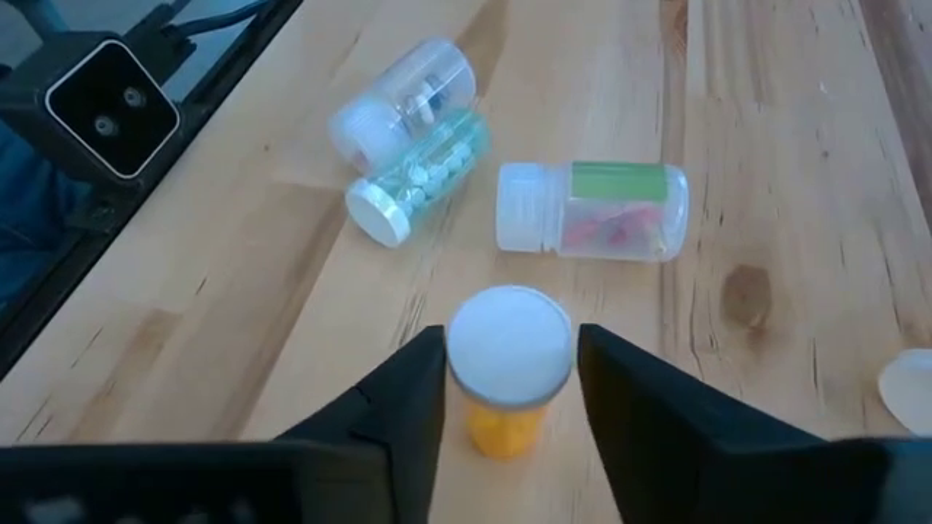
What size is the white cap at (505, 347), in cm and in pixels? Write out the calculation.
Real size ≈ 2.4 cm
Edge pixels: (447, 347), (571, 347)
Size in pixels = 571 - 447 = 124 px
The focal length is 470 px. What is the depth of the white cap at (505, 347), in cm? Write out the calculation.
Distance from the camera = focal length × real size / size in pixels = 470 × 2.4 / 124 = 9.1 cm
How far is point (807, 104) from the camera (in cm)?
21.2
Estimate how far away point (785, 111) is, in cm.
21.0
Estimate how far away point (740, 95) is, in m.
0.22
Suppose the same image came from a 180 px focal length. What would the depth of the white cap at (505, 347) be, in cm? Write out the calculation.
Distance from the camera = focal length × real size / size in pixels = 180 × 2.4 / 124 = 3.5 cm
